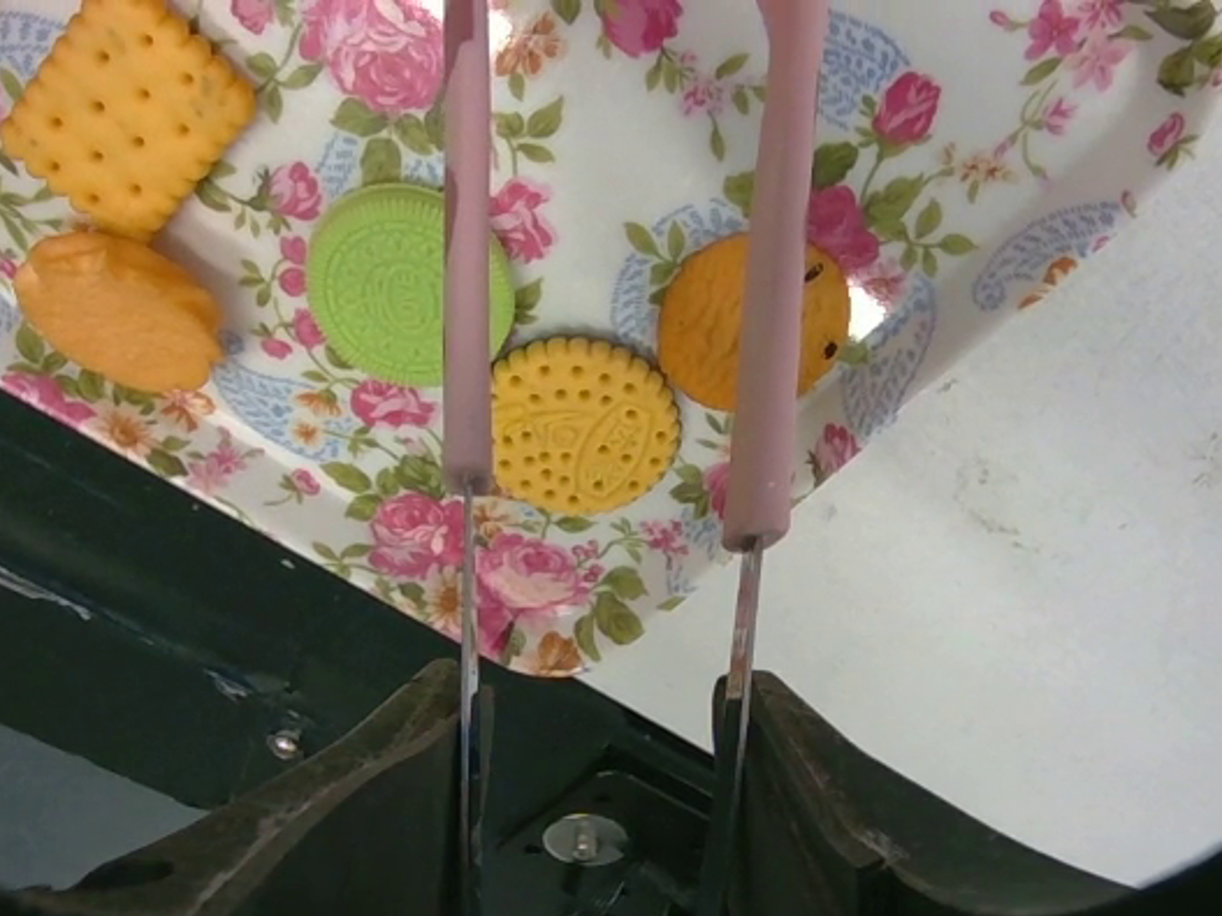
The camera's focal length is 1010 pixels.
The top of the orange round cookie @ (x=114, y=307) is 1 inch above the work surface.
